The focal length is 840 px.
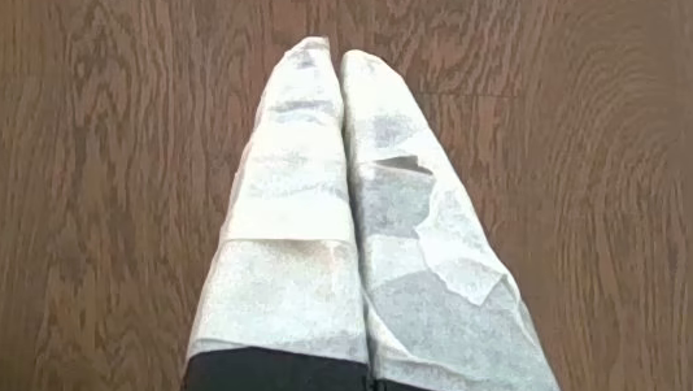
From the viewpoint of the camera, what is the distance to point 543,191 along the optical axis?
0.73m

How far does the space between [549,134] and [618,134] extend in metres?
0.06

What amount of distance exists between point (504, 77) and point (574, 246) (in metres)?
0.15

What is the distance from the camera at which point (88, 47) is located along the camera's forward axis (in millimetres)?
702

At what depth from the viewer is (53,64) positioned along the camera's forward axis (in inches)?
27.43

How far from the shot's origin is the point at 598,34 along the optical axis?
2.467 feet

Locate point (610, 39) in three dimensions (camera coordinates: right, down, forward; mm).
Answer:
(229, -137, 752)

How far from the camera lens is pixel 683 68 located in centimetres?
75.7

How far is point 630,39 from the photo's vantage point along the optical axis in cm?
75.4

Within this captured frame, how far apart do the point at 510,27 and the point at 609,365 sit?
29.3 cm

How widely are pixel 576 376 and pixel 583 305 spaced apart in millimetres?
56

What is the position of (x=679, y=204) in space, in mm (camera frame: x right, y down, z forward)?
(278, 6, 741)

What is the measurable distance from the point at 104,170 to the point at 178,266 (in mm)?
102

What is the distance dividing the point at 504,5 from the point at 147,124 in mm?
329

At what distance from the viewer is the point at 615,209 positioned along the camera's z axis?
734mm

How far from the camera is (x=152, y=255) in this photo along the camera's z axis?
0.69 m

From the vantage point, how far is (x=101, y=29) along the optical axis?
70.5 cm

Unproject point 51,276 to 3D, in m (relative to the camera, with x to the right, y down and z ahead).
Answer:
(-0.243, 0.067, 0.673)
